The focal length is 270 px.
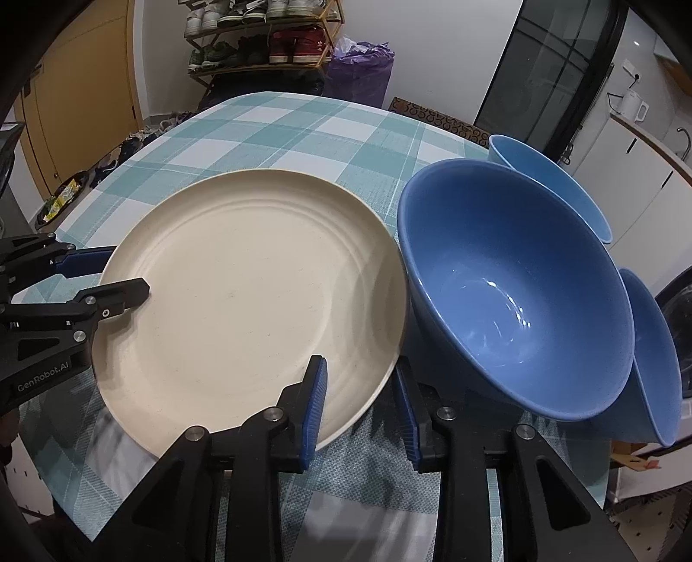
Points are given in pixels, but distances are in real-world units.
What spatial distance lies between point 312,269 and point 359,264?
3.0 centimetres

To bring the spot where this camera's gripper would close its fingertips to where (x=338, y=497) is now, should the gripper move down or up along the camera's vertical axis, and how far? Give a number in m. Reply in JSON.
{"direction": "down", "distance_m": 0.070}

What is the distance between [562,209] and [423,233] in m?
0.120

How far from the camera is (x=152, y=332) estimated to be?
12.6 cm

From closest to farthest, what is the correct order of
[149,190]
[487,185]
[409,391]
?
[409,391], [487,185], [149,190]

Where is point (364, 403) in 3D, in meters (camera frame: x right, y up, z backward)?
(0.003, -0.043, -0.104)

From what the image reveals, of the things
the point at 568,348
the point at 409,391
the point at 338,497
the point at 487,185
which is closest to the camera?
the point at 409,391

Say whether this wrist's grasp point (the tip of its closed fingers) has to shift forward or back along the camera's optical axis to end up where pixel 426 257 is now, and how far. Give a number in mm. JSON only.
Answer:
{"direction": "forward", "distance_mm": 35}

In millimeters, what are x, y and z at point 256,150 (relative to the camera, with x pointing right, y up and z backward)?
(-125, 182, -271)

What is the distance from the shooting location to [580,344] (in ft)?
0.424

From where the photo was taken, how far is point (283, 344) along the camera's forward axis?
0.139 m

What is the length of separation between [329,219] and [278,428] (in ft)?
0.467

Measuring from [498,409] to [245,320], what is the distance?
17.5cm

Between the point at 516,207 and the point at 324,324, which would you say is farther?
the point at 516,207

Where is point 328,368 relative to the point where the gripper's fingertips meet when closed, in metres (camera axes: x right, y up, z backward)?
(-0.016, 0.001, -0.003)

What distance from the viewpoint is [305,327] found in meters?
0.146

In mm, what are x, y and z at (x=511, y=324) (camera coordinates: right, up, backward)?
(112, -19, -172)

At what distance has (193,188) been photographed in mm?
160

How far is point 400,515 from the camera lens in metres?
0.112

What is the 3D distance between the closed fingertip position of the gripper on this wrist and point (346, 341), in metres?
0.019

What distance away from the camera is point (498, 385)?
77 mm

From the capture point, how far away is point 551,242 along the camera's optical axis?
162 millimetres

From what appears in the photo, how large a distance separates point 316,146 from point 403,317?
0.889 feet

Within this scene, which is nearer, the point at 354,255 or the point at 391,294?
the point at 391,294

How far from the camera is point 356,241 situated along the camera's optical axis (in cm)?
16.8

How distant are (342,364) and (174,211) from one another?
0.166 metres

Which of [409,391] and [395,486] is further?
[395,486]
